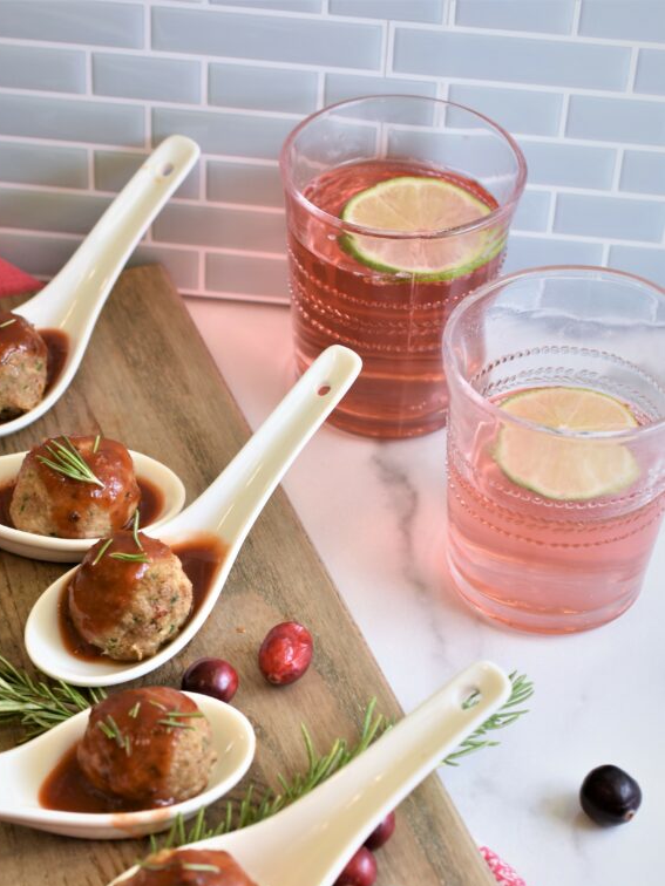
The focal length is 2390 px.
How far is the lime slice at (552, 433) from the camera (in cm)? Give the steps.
Edge pixels: (494, 452), (633, 453)
True span across the line of sight ≈ 4.2 cm
Apparent span = √((633 − 494)² + (453 − 452)²) = 139 px
Distance = focal length × true span / apparent span = 2390 × 4.2 / 139 = 72.2 cm
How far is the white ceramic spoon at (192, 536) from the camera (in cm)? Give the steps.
Edge pixels: (26, 652), (362, 367)
True span across the line of sight ≈ 13.9 cm
Apparent span = √((362 − 26)² + (652 − 367)²) = 441 px
Distance = focal length × true span / apparent span = 2390 × 13.9 / 441 = 75.3 cm
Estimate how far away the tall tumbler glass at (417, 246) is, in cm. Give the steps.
Edge pixels: (402, 95), (402, 440)
True span across the line of sight ≈ 11.4 cm
Apparent span = 440 − 95 = 345 px
Distance = focal length × true span / apparent span = 2390 × 11.4 / 345 = 79.0 cm
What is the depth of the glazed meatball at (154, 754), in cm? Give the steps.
Edge pixels: (76, 747), (213, 747)
True span across the line of sight ≈ 3.8 cm
Apparent span = 213 − 76 = 137 px
Distance = focal length × true span / apparent span = 2390 × 3.8 / 137 = 66.3 cm
